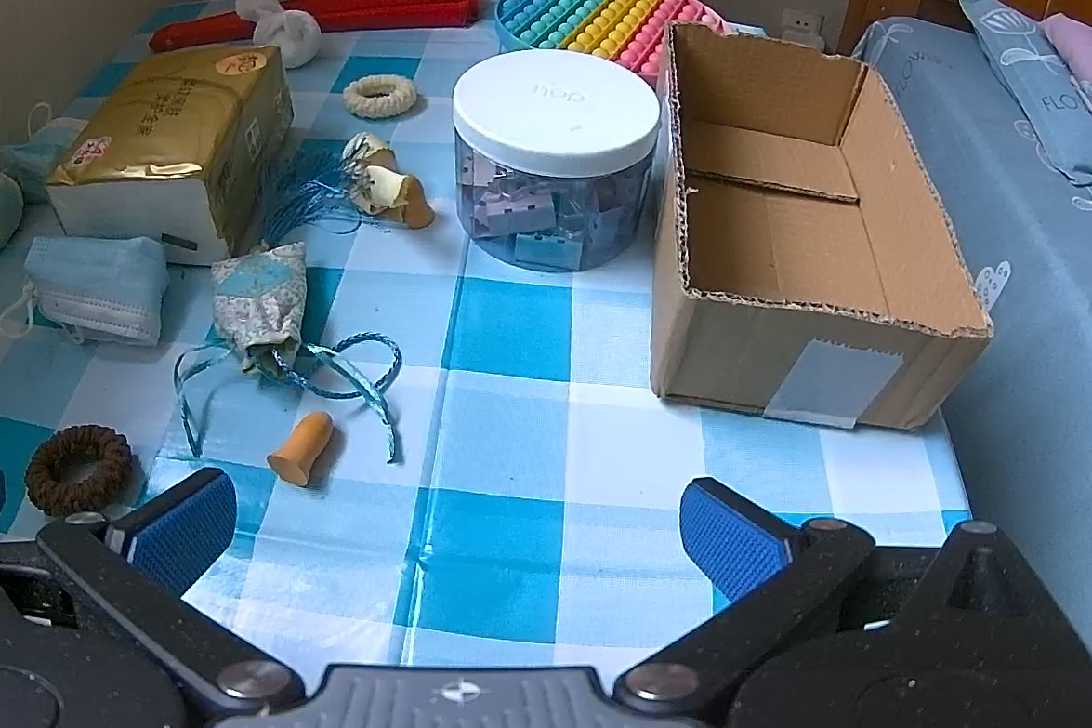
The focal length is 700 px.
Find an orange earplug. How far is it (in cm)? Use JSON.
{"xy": [301, 446], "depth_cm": 25.5}
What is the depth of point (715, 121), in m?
0.41
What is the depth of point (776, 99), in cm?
38.8
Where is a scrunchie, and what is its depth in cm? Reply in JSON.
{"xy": [78, 468], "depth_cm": 25.5}
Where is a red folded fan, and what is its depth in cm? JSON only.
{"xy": [336, 17], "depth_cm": 51.5}
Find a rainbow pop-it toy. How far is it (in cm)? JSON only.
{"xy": [597, 17], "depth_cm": 51.7}
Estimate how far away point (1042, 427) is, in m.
0.49
